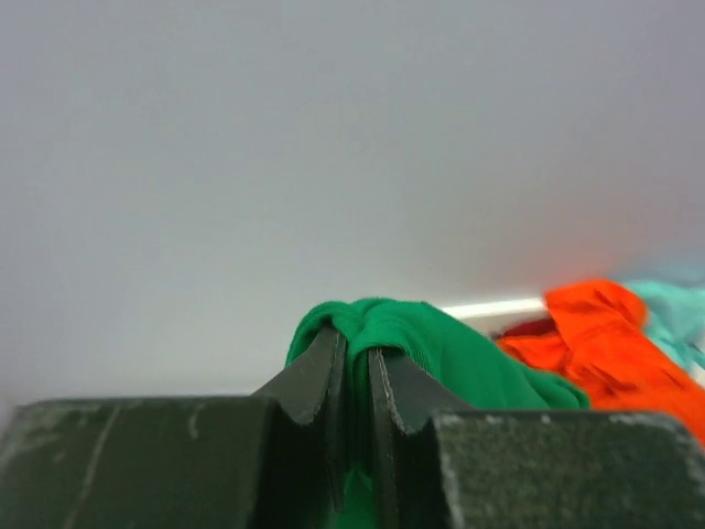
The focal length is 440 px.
is the camera less than 38 centimetres away from point [18, 144]
Options: Yes | No
Answer: No
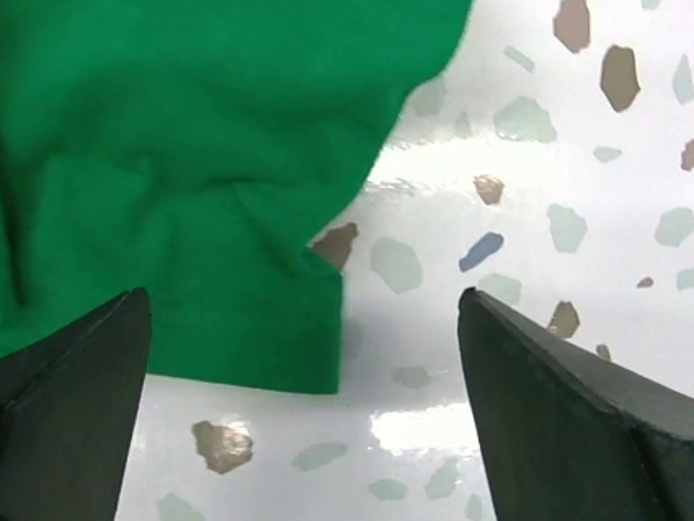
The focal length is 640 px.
is the camera less than 9 centimetres away from point [472, 343]
Options: Yes | No
Answer: No
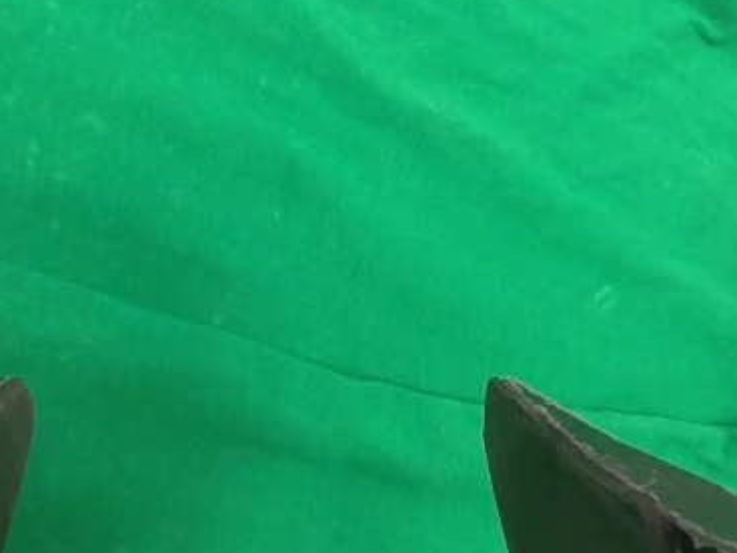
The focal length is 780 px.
is the camera less than 4 centimetres away from point [573, 495]
Options: No | Yes
Answer: No
